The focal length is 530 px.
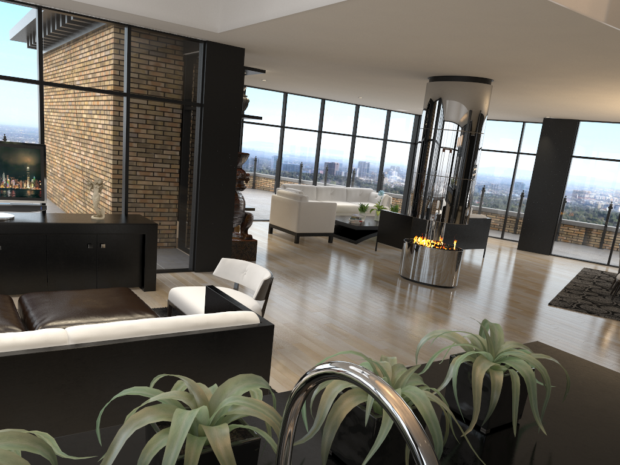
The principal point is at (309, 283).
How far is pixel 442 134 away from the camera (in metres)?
6.93

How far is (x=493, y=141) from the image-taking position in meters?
12.7

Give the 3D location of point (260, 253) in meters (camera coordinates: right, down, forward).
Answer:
(-0.77, -0.46, 8.30)

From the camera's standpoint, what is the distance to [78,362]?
92.1 inches

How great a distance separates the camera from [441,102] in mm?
6890

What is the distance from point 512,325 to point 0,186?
5.42 meters

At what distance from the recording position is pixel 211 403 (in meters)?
0.93

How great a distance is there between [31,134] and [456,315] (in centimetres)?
495

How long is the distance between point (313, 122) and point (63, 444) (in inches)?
453

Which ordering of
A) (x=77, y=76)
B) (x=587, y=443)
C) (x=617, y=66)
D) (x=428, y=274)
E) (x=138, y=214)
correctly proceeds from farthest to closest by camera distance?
1. (x=428, y=274)
2. (x=138, y=214)
3. (x=77, y=76)
4. (x=617, y=66)
5. (x=587, y=443)

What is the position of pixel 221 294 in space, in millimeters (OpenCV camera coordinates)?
(-552, 67, 3325)

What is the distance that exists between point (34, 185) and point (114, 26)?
1.91 meters

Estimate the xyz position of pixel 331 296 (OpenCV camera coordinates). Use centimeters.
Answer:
(26, 15, 635)

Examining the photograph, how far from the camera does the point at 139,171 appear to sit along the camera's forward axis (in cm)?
616

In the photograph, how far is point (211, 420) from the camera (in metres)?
0.90

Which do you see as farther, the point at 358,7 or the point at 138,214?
the point at 138,214

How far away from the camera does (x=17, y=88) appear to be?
529 cm

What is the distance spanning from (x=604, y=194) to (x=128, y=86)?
911 centimetres

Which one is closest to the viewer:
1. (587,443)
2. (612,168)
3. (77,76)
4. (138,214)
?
(587,443)

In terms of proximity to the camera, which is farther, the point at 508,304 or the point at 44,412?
the point at 508,304

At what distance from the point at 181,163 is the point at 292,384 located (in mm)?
3603

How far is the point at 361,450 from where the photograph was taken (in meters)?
1.05

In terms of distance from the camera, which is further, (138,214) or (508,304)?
(508,304)
